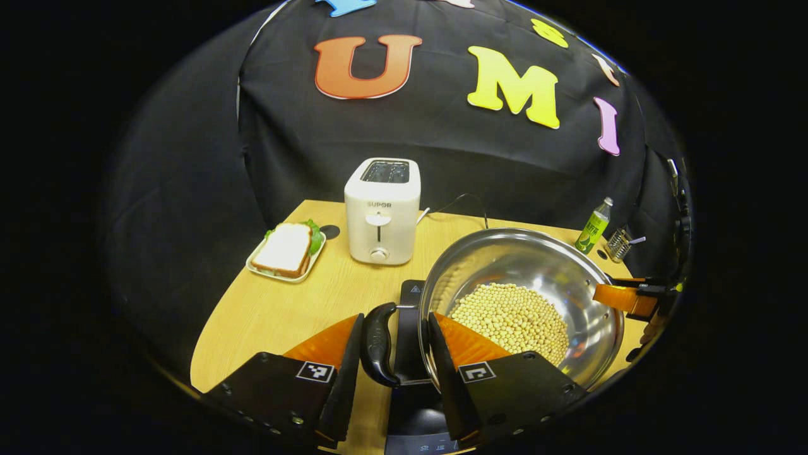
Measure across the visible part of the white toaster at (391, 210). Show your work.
Actual span ≈ 10.7 cm
Edge pixels: (346, 209), (417, 212)
Span in the image = sqrt((417 - 346)^2 + (212 - 209)^2) = 71 px
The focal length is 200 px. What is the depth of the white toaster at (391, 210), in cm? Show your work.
Distance = focal length * actual span / span in the image = 200 * 10.7 / 71 = 30.1 cm
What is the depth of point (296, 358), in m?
0.07
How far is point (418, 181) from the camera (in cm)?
33.7
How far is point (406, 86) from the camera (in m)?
0.42
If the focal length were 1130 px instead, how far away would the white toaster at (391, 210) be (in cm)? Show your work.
Distance = focal length * actual span / span in the image = 1130 * 10.7 / 71 = 170.3 cm
